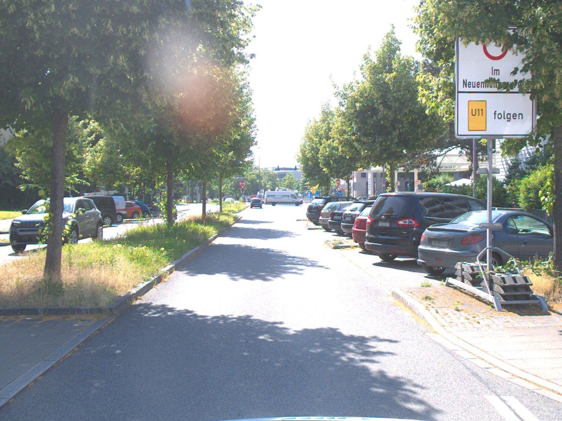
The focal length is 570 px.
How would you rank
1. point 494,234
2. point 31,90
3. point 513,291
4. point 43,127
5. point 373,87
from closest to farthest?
1. point 31,90
2. point 513,291
3. point 43,127
4. point 494,234
5. point 373,87

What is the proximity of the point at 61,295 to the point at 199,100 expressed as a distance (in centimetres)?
1153

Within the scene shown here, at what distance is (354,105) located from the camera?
19258 mm

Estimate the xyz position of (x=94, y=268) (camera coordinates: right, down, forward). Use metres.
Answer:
(-2.82, 0.83, 8.69)

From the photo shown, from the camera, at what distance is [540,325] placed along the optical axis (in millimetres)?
6550

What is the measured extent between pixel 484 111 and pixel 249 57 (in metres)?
4.08

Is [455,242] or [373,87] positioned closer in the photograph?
[455,242]

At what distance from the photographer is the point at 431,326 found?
6.67m

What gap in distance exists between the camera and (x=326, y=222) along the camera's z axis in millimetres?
27538

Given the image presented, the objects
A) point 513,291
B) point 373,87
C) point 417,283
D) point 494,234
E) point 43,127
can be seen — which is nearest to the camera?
point 513,291

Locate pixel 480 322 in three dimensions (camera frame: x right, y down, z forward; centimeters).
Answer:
(244, 131, 689)

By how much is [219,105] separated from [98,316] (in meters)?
12.4

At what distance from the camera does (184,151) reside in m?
19.0

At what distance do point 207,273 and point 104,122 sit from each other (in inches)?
147

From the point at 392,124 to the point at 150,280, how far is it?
1186 centimetres

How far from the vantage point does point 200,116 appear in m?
18.1

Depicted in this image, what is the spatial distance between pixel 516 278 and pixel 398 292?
181cm

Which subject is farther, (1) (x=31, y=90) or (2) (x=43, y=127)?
(2) (x=43, y=127)

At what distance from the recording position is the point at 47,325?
21.6 feet

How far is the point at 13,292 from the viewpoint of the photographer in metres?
7.76

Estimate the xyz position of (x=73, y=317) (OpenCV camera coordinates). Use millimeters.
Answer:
(-2469, 1218, 6841)

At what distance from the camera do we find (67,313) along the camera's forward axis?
23.4 ft

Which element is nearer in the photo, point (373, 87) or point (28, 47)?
point (28, 47)
